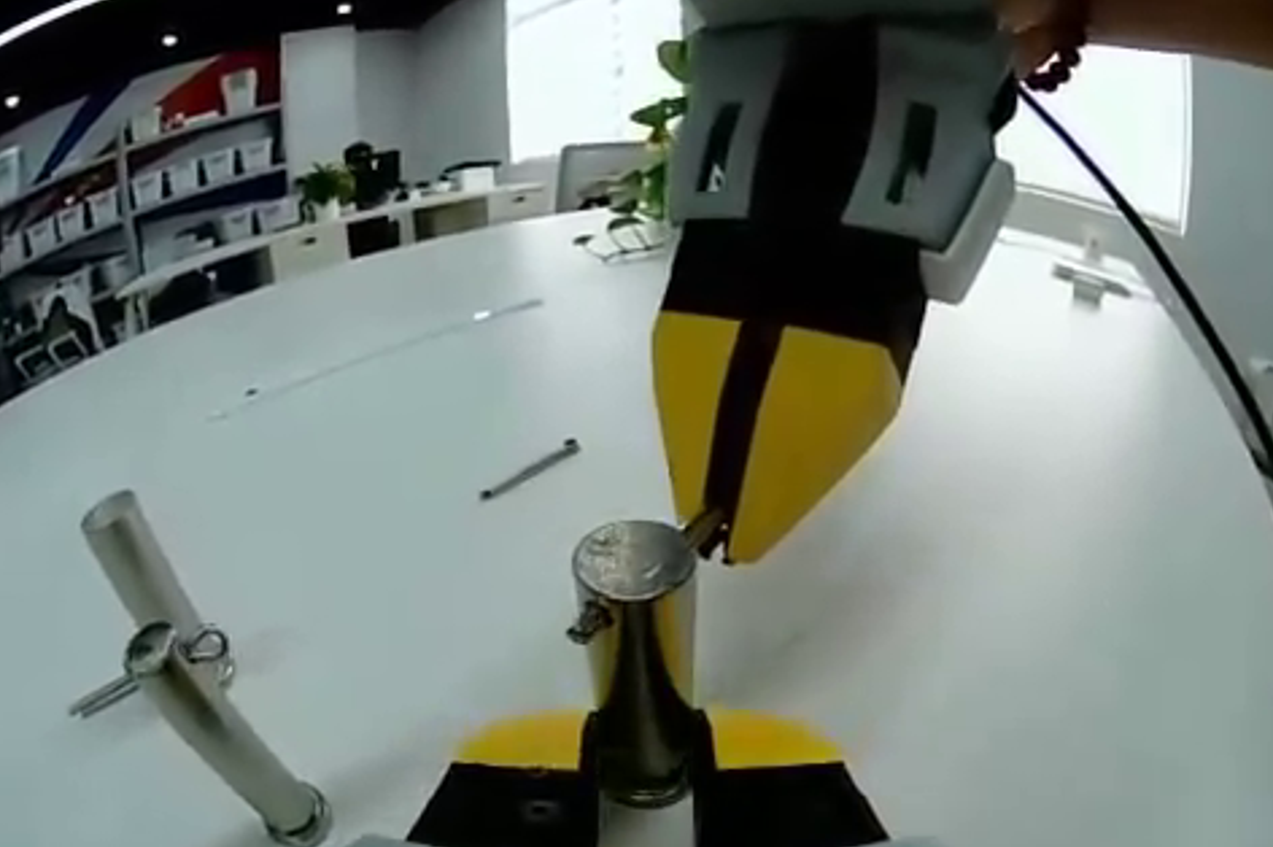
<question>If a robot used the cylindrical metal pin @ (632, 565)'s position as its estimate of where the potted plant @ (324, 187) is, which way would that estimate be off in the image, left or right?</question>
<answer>right</answer>
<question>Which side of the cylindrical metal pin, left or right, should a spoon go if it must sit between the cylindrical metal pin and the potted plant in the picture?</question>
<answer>left</answer>
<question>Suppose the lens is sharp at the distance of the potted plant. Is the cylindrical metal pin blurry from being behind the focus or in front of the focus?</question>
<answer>in front of the focus</answer>
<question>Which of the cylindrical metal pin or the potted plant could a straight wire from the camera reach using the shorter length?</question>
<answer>the cylindrical metal pin</answer>
